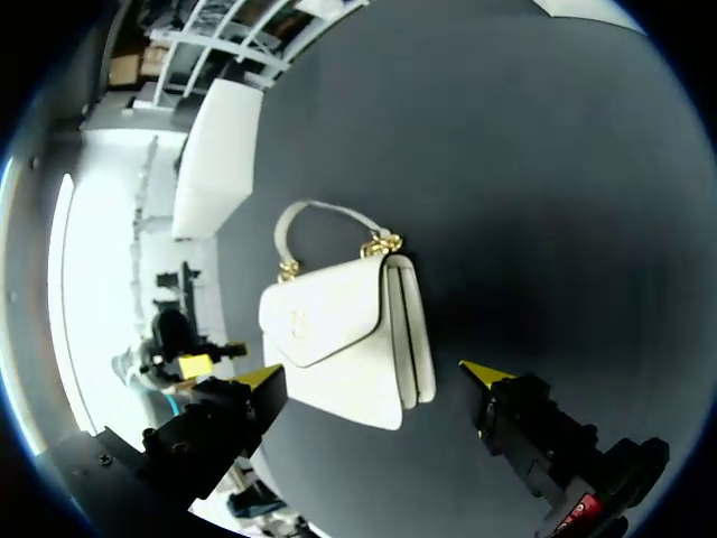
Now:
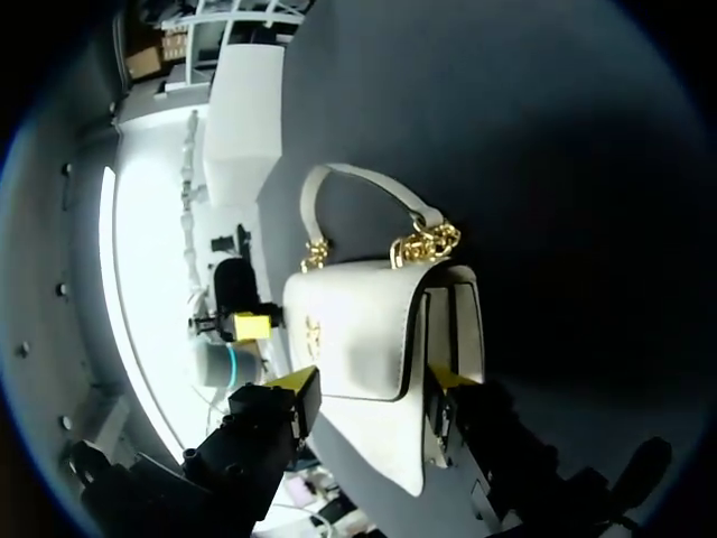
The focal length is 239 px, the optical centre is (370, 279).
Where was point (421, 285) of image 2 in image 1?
[383, 262]
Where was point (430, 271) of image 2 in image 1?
[387, 255]
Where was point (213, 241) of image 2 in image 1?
[158, 276]
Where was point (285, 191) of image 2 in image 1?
[252, 224]
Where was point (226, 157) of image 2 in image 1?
[205, 186]
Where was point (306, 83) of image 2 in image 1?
[284, 132]
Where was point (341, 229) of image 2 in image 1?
[310, 252]
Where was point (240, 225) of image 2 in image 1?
[185, 263]
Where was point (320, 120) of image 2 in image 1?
[297, 166]
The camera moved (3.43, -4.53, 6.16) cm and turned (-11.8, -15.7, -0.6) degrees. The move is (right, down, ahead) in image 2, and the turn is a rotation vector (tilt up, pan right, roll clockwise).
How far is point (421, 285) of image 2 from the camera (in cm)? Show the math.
Same point in image 1: (383, 262)
Lens distortion: small
Corrected for the turn = (383, 262) rotated by (11.8, 15.7, 0.6) degrees = (454, 209)
Parallax in y = 209 - 285 = -76 px
Pixels from centre = 209 - 279 = -70 px
Depth = (focal length × move down - pixels from centre × move ahead) / parallax = (239 × (-4.53) - (-70) × 6.16) / (-76) = (-1082.67 - (-431.2)) / (-76) = -651.47 / (-76) = 8.6 cm
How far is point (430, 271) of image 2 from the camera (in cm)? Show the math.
Same point in image 1: (387, 255)
Lens distortion: small
Corrected for the turn = (387, 255) rotated by (11.8, 15.7, 0.6) degrees = (459, 201)
Parallax in y = 201 - 271 = -70 px
Pixels from centre = 201 - 279 = -78 px
Depth = (focal length × move down - pixels from centre × move ahead) / parallax = (239 × (-4.53) - (-78) × 6.16) / (-70) = (-1082.67 - (-480.48)) / (-70) = -602.19 / (-70) = 8.6 cm
